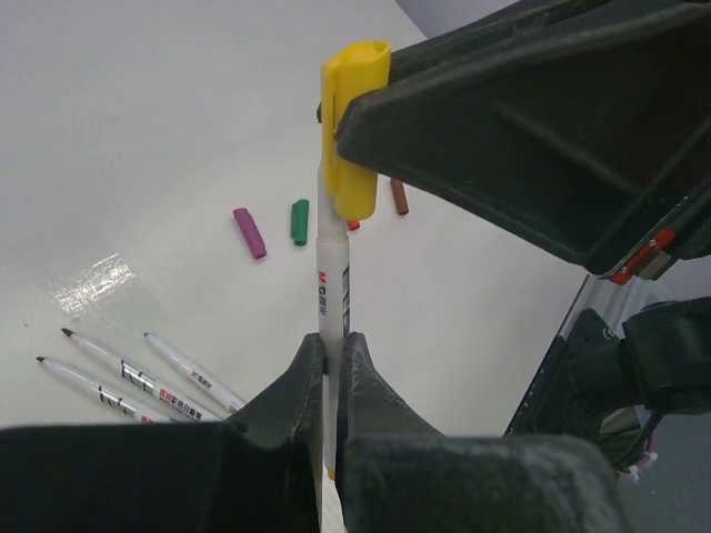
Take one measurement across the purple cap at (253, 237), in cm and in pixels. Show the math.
True size ~ 4.4 cm
Edge pixels: (239, 208), (262, 257)
Apparent size = sqrt((262 - 239)**2 + (257 - 208)**2) = 54 px
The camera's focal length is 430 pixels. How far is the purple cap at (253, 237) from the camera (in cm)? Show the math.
Distance from the camera = focal length * true size / apparent size = 430 * 4.4 / 54 = 35.0 cm
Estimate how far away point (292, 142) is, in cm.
40.7
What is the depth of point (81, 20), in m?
0.350
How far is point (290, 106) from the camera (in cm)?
42.5
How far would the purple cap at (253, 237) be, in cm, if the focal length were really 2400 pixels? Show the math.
Distance from the camera = focal length * true size / apparent size = 2400 * 4.4 / 54 = 195.6 cm
